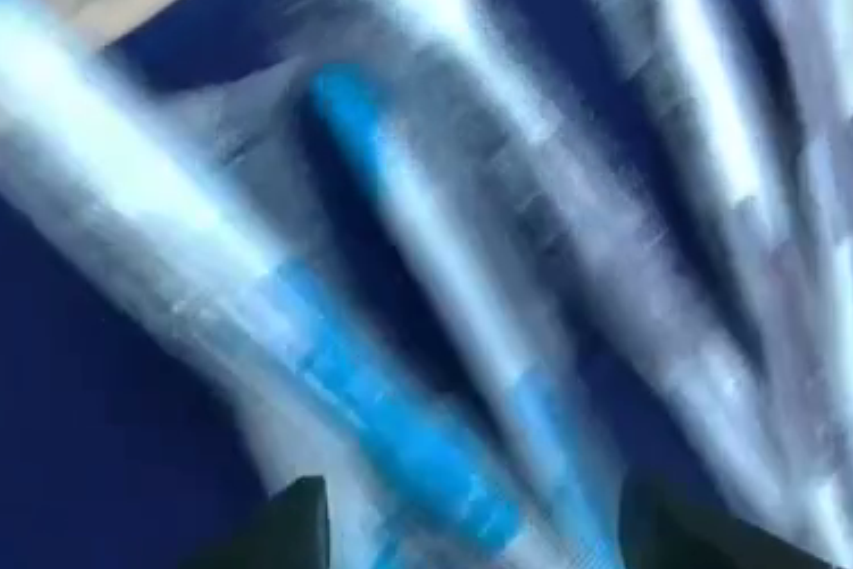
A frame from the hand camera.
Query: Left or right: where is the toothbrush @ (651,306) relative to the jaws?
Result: It's right for the toothbrush @ (651,306).
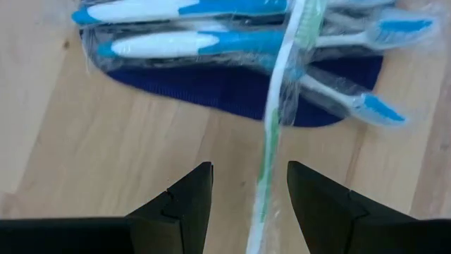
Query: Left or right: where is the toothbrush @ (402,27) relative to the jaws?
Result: It's right for the toothbrush @ (402,27).
